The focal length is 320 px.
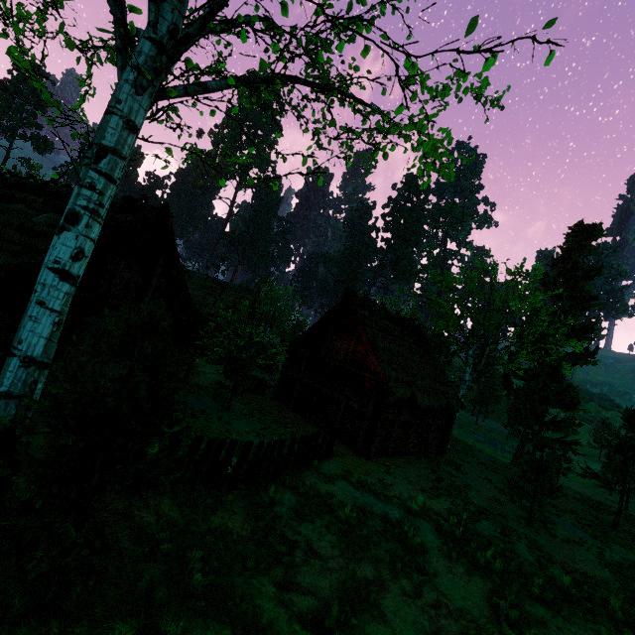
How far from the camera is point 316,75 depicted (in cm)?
1070

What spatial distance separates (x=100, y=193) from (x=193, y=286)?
3093 centimetres

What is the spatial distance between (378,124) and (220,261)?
198 ft

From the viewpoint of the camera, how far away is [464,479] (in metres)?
16.5

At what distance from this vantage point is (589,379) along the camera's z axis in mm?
77938

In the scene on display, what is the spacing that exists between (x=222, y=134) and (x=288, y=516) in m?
72.4

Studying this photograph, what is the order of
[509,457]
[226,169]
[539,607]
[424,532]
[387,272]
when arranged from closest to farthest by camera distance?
[539,607], [424,532], [509,457], [226,169], [387,272]

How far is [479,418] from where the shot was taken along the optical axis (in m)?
53.9

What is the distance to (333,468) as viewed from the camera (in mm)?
12461

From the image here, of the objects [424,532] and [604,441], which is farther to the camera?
[604,441]

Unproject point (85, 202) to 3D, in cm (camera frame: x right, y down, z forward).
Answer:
(-384, -190, 526)

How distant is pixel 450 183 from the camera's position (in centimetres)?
6862

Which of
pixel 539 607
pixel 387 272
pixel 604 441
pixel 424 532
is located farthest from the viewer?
pixel 387 272

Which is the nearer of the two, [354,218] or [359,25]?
[359,25]

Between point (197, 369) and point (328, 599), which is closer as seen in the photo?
point (328, 599)

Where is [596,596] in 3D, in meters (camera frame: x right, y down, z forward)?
(7.39, 7.39, 8.40)

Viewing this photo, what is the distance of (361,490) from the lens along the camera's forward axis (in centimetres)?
1119

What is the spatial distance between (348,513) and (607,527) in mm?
15946

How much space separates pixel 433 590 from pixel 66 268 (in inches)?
389

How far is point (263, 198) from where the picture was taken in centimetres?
6919

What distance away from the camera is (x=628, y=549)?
1371cm

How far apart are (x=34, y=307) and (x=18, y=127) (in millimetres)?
73993

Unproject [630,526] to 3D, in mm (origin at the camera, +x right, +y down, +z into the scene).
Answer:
(17269, 11522, 17516)
